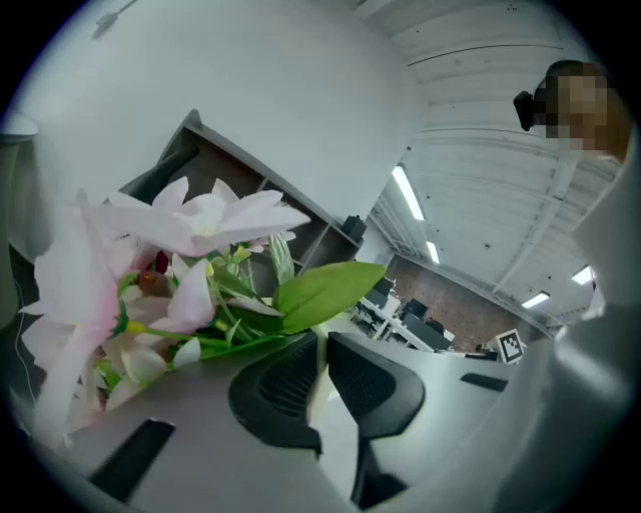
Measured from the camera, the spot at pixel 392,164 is ninety-two centimetres away.
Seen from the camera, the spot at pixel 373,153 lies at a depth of eighty-one centimetres.
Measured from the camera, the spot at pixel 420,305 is four hundred one centimetres away.
